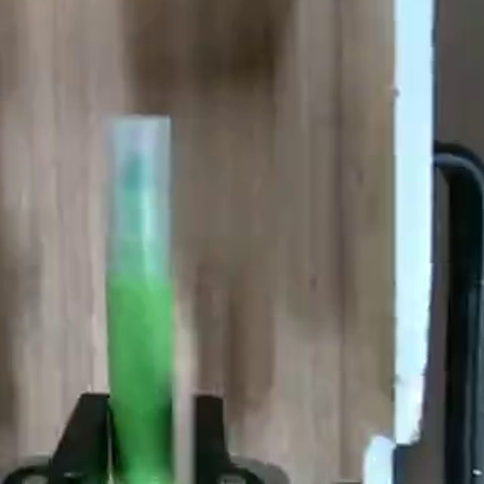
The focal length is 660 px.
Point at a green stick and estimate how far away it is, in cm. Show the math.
Position in the image: (139, 312)
Edges: (109, 365), (174, 363)
Apparent size = √((174 − 109)² + (365 − 363)²) = 65 px
Physical size ≈ 1.4 cm
Depth = focal length × physical size / apparent size = 660 × 1.4 / 65 = 14.2 cm
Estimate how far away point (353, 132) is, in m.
0.159
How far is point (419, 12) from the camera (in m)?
0.136
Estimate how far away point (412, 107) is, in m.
0.139
